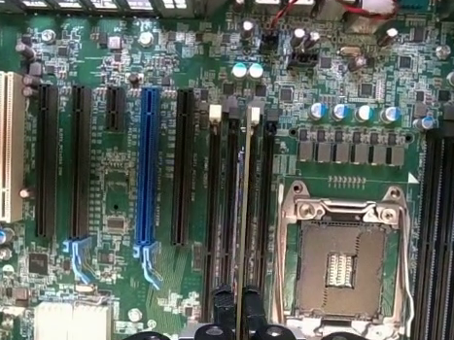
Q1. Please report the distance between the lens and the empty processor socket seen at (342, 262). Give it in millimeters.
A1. 225 mm, roughly.

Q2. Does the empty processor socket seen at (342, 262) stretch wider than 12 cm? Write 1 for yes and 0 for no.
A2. 0

